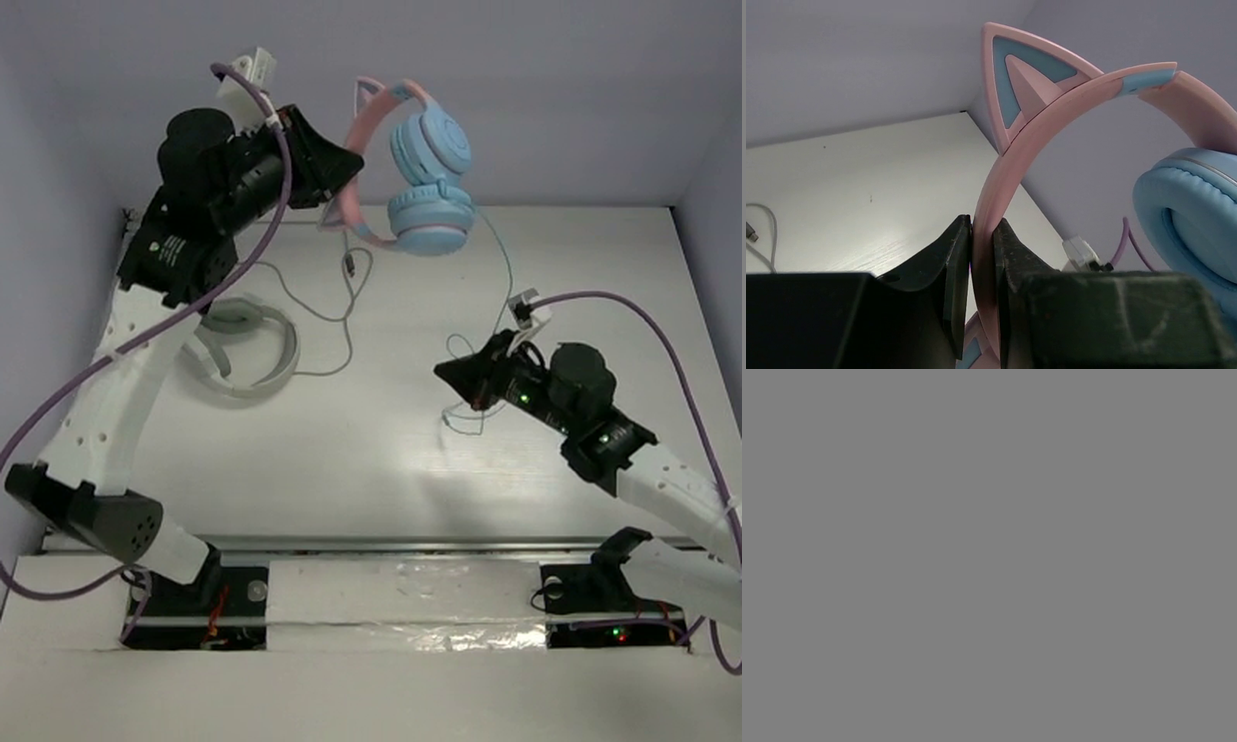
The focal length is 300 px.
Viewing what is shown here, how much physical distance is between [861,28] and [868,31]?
0.58 inches

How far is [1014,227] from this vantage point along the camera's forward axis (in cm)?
84.1

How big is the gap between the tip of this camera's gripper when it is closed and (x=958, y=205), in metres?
0.640

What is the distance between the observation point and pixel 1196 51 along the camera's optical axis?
1.921ft

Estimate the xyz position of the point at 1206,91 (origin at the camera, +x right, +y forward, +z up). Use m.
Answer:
(0.091, 0.127, 0.042)

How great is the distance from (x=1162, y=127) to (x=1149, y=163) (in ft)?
0.289

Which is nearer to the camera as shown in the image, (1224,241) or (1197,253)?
(1224,241)

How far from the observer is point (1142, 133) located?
69.7 cm

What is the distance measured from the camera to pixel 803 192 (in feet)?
1.938

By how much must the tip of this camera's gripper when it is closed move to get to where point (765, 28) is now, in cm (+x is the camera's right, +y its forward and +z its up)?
(-32.8, 28.6, 25.0)

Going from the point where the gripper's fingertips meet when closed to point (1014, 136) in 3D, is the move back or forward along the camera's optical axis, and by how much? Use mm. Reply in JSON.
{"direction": "back", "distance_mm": 28}

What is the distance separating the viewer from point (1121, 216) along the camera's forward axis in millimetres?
794

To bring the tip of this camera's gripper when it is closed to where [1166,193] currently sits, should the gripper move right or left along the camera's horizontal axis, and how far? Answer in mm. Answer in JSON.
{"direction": "right", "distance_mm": 82}

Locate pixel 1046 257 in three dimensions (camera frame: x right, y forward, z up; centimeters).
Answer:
(14.7, 84.1, -19.3)

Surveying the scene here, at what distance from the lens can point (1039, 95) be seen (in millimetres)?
120

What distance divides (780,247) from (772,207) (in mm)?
81

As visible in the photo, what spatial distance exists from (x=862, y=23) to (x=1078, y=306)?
0.623 m

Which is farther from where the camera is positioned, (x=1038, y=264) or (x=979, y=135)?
(x=979, y=135)

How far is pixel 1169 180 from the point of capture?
0.129 metres

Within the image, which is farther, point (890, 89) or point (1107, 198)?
point (1107, 198)

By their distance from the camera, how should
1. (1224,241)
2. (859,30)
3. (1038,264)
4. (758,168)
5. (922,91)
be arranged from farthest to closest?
(922,91)
(758,168)
(859,30)
(1224,241)
(1038,264)

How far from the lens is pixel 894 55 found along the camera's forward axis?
0.629 meters

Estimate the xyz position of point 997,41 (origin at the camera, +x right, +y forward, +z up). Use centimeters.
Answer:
(0.2, 12.0, 5.9)

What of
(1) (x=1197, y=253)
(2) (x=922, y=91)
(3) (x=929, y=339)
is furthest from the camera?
(2) (x=922, y=91)

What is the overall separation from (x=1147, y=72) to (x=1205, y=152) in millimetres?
43

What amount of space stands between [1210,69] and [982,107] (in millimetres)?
612

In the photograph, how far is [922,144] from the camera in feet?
2.724
